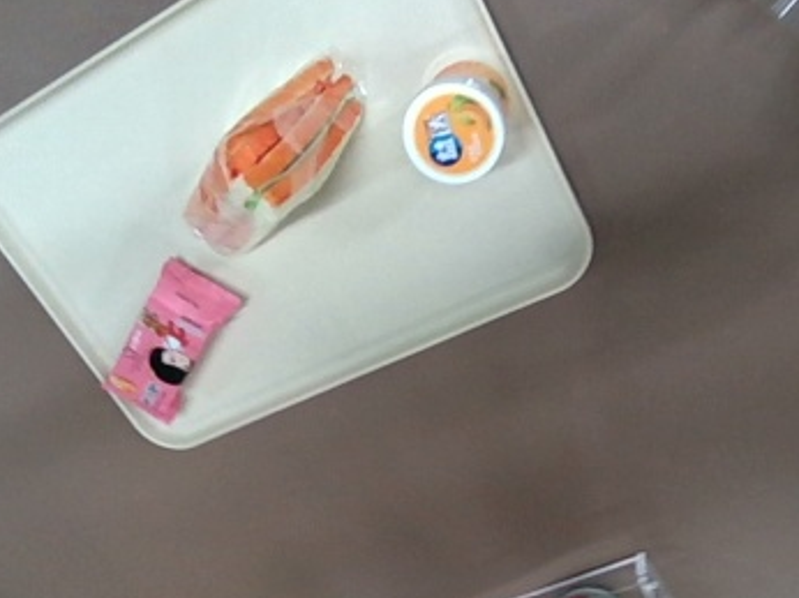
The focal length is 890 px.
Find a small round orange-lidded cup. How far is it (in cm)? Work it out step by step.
Position in the image: (463, 123)
Edges: (405, 121), (506, 121)
Size in pixels = 506 - 405 = 101 px
True size ~ 5.4 cm
Depth = focal length * true size / size in pixels = 890 * 5.4 / 101 = 47.6 cm
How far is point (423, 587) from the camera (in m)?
0.747
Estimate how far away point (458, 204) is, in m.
0.580
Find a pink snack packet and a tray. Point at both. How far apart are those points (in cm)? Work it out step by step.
Pink snack packet: pixel (174, 335), depth ~ 61.6 cm
Tray: pixel (86, 160), depth ~ 59.5 cm
Difference across the image ~ 12.9 cm
Depth difference = 61.6 - 59.5 = 2.1 cm
Straight-line distance = sqrt(difference across the image**2 + depth difference**2) = sqrt(12.9**2 + 2.1**2) = 13.1 cm
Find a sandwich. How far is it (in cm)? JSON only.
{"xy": [271, 151], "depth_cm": 48.1}
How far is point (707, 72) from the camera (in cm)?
52.2
